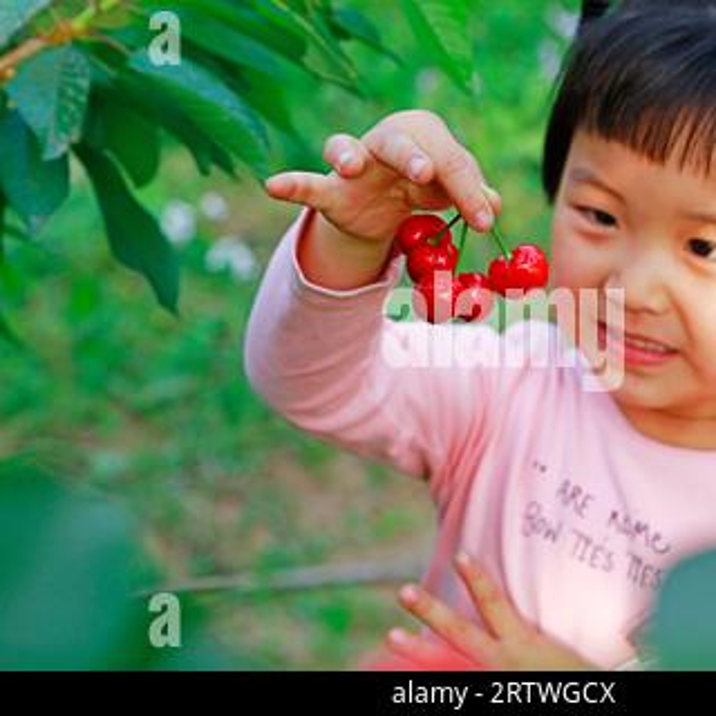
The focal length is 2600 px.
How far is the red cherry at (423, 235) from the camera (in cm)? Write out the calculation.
Endpoints: (396, 238), (448, 225)
Real span ≈ 2.0 cm
Span in the image = √((448 − 396)² + (238 − 225)²) = 54 px
Depth = focal length × real span / span in the image = 2600 × 2.0 / 54 = 96.3 cm
